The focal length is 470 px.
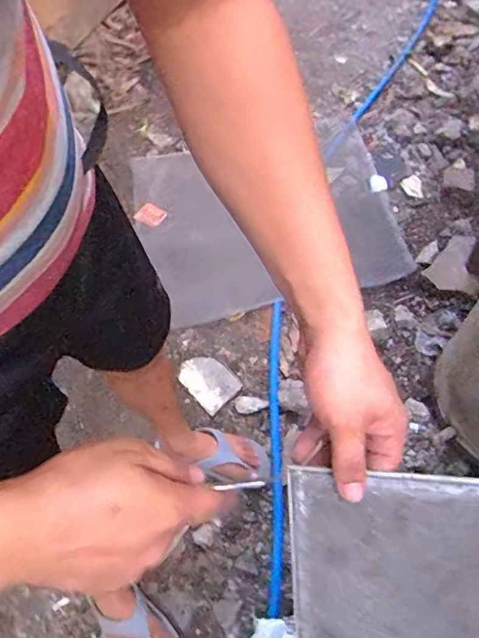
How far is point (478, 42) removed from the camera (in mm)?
1694

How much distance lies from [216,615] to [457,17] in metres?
2.12

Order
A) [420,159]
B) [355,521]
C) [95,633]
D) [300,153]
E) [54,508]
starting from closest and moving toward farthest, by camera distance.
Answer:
1. [54,508]
2. [300,153]
3. [355,521]
4. [95,633]
5. [420,159]

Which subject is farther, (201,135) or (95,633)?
(95,633)

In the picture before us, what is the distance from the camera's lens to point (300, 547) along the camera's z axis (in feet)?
1.15

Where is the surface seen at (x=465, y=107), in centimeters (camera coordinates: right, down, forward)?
(76.5, -71.6, 158.8)

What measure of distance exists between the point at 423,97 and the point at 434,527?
5.261 feet

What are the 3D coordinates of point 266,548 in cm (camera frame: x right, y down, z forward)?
(5.7, 48.3, 98.6)

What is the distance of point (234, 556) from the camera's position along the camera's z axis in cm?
98.5

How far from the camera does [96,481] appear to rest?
0.829ft

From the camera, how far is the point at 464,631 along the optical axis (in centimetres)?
31.9

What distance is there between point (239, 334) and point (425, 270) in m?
0.54

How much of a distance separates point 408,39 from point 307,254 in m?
1.87

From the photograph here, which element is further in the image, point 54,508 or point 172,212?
point 172,212

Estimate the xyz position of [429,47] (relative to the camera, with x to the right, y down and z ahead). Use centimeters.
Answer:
(71.2, -101.9, 176.0)

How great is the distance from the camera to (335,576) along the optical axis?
0.34 m

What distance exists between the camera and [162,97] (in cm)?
167.5

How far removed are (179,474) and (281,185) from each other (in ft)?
0.64

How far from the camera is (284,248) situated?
316 millimetres

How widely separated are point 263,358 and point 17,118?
0.98 metres

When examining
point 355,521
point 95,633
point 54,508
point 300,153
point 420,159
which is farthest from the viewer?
point 420,159

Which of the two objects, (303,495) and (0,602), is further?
(0,602)

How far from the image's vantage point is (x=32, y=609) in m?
0.97
